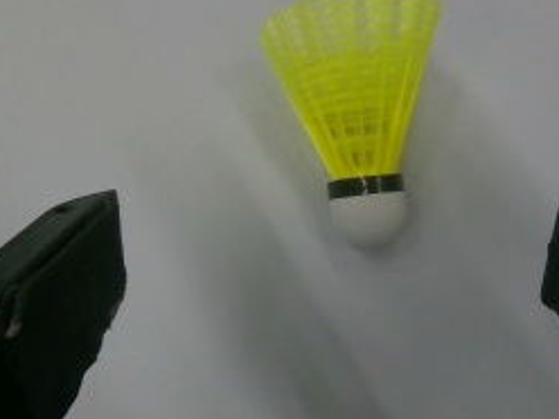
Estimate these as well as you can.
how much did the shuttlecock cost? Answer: can't tell from the photo.
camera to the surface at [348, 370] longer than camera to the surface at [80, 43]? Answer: No
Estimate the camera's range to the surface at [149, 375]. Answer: 170 millimeters
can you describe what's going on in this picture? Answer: a yellow shuttlecock with a white tip and a dark band sits on a plain, pale surface. dark gripper fingers poke in from the left and right edges, and there are soft shadows across the surface.
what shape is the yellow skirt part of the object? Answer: it's a cone shape that flares out wider away from the white tip.
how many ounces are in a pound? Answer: 16 ounces
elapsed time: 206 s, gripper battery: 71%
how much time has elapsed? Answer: 206 s
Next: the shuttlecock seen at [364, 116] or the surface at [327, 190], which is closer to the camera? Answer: The shuttlecock seen at [364, 116]
